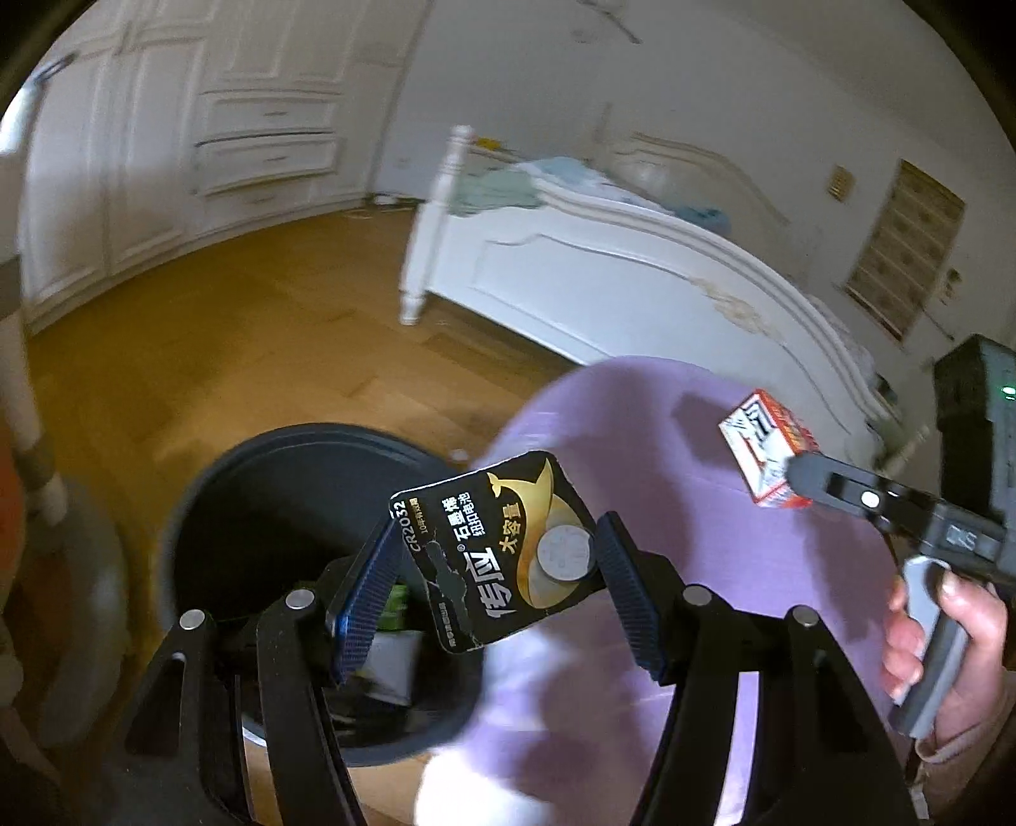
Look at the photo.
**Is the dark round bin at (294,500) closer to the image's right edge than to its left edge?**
no

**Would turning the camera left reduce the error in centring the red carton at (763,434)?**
no

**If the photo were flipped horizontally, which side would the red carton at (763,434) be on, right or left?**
left

